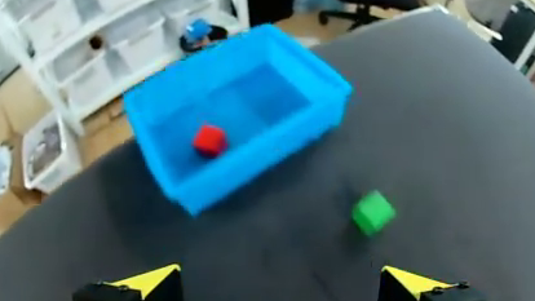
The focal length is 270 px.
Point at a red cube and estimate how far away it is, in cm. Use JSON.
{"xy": [209, 144], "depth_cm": 30.4}
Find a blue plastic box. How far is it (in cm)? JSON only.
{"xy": [256, 85], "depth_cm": 38.5}
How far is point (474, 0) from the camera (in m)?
1.82
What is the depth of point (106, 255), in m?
0.27
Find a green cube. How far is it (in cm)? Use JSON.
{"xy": [374, 209], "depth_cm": 26.9}
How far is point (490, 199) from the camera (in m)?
0.30
